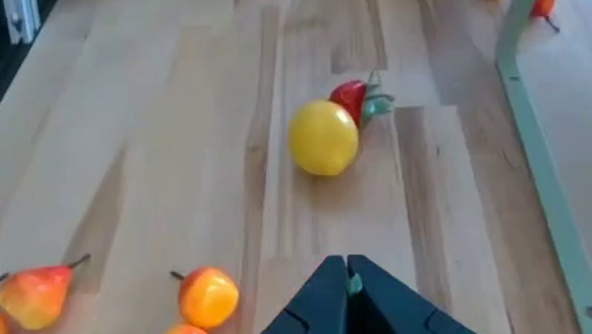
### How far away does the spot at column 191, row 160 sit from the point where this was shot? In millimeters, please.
approx. 304 millimetres

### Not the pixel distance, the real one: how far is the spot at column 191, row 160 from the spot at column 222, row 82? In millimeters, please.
approx. 78 millimetres

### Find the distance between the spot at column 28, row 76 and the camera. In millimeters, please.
approx. 384 millimetres

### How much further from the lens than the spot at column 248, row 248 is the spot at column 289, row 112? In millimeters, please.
approx. 64 millimetres

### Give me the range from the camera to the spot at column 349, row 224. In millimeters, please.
approx. 258 millimetres

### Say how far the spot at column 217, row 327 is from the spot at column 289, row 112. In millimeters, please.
approx. 160 millimetres

